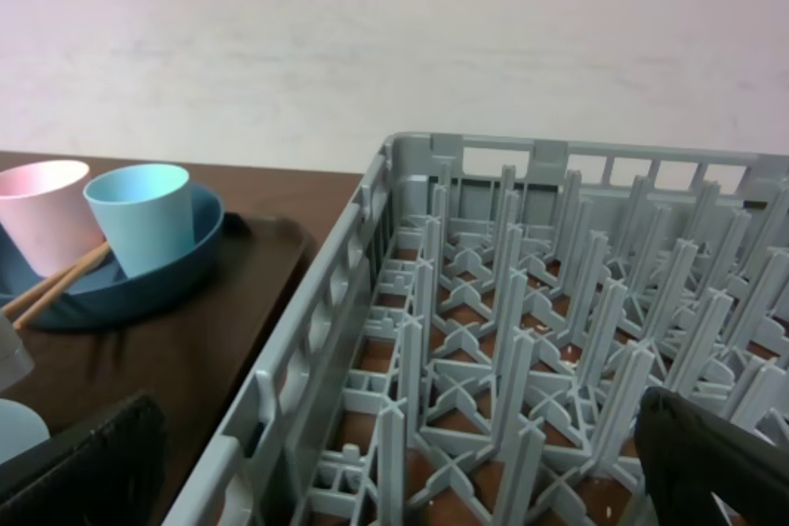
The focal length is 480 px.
Q: If someone said the camera shows the pinkish-white cup @ [33, 194] on the gripper's left, would you agree or disagree?
A: Agree
Q: From the camera's view, which way should the gripper move to get away from the light blue cup @ [151, 182]: left or right?
A: Right
